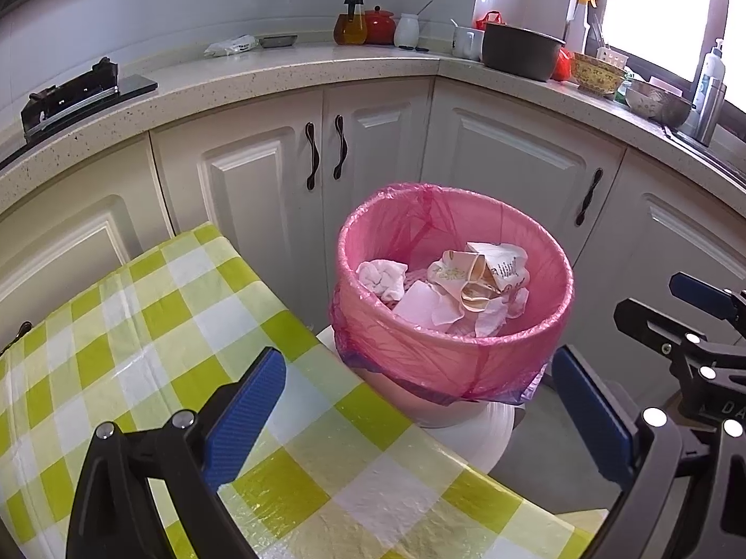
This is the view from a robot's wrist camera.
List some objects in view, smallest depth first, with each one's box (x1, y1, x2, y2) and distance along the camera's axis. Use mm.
1. crumpled white tissue: [393, 281, 465, 332], 346 mm
2. crumpled white tissue: [474, 288, 529, 338], 347 mm
3. crumpled white tissue: [356, 260, 408, 303], 373 mm
4. pink trash bin: [330, 184, 574, 406], 419 mm
5. black cooking pot: [482, 23, 565, 82], 537 mm
6. metal bowl: [626, 80, 692, 130], 586 mm
7. white ceramic jar: [394, 13, 419, 48], 776 mm
8. red pot: [365, 6, 397, 45], 800 mm

